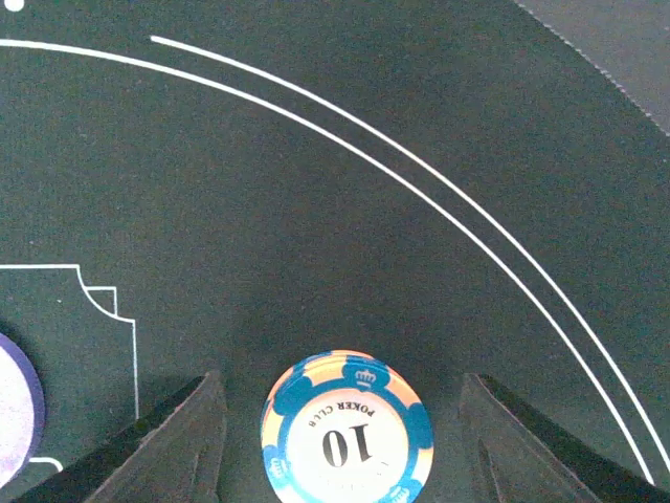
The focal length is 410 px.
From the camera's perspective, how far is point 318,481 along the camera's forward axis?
9.5cm

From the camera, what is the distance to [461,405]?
3.65 inches

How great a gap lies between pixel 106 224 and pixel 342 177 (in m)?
0.061

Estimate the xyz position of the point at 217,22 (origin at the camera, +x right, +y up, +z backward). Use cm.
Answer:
(-2.8, 5.7, -10.1)

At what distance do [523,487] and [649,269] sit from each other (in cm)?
7.1

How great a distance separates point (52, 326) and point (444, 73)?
0.386 ft

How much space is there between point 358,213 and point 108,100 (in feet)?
0.225

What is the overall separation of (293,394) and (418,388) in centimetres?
3.2

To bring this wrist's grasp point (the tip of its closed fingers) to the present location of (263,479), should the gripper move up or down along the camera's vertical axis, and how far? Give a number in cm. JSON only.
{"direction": "down", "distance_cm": 2.5}

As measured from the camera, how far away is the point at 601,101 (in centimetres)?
10.2

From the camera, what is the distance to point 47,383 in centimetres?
10.4

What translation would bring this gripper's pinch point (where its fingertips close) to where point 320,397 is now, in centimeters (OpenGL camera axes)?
(-0.5, 0.0, 0.1)

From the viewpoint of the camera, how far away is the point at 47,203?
102 mm

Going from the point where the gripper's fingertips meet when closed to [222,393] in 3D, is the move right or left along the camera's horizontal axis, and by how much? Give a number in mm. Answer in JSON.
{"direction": "left", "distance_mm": 28}

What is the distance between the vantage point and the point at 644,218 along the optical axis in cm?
10.3

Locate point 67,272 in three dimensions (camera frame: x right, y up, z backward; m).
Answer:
(-0.067, -0.005, -0.103)

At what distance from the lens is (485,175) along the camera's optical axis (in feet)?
0.336

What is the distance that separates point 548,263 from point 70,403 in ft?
0.418

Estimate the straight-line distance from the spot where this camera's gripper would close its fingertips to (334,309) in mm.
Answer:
21

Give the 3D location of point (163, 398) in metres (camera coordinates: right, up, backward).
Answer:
(-0.043, -0.037, -0.104)

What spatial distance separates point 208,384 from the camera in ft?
0.276

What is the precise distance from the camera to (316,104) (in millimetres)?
102
